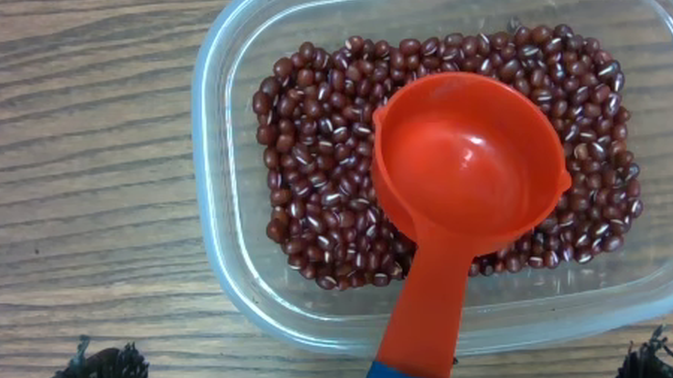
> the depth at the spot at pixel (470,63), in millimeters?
177 mm from the camera.
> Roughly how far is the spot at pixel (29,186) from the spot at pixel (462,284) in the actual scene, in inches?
Roughly 8 in.
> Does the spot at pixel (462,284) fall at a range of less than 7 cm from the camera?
nope
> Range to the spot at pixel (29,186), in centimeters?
It's roughly 22 cm from the lens.
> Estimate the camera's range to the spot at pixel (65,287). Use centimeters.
22 cm, roughly.
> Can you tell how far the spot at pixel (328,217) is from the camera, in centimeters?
I'd say 18 cm.
